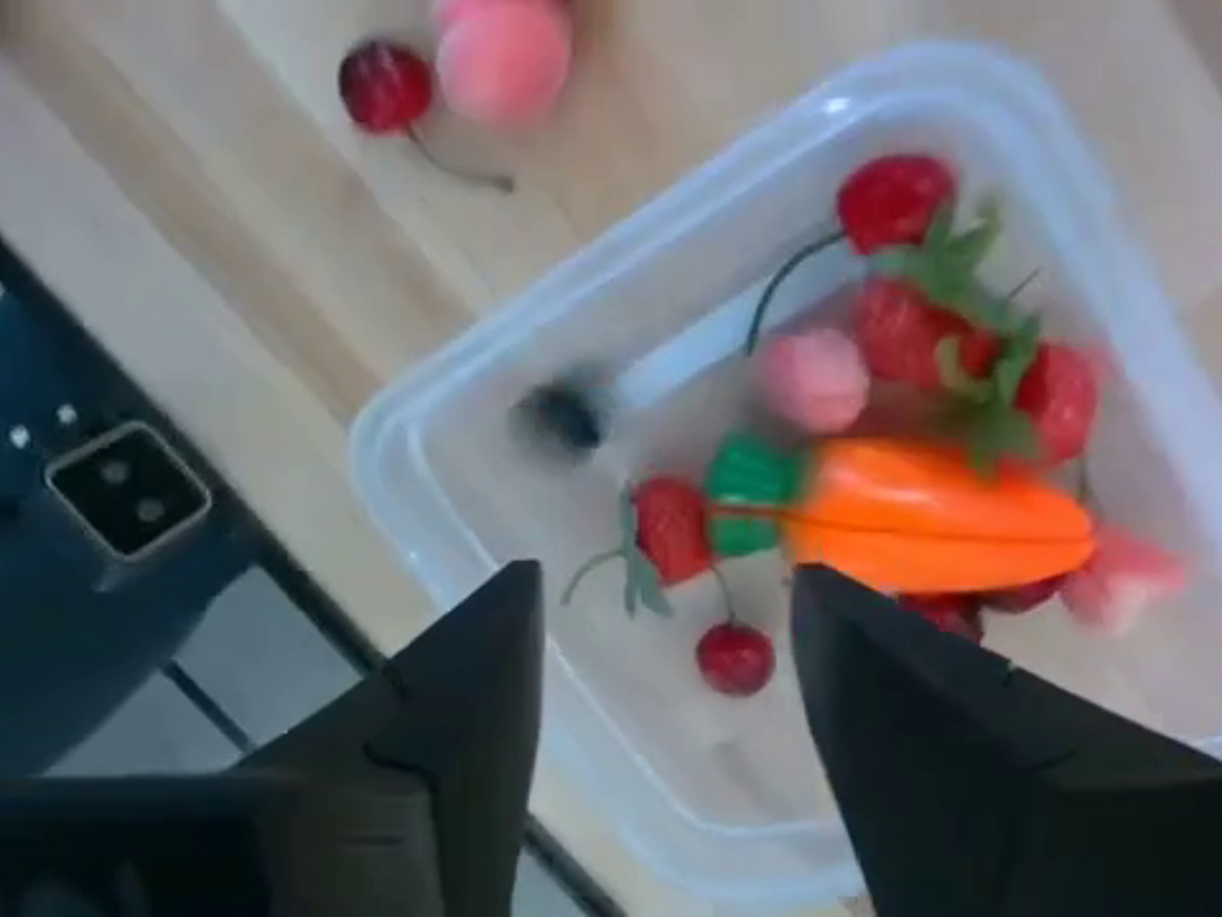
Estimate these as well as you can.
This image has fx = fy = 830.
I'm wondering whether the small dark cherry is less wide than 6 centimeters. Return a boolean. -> True
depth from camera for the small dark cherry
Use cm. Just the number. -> 25.8
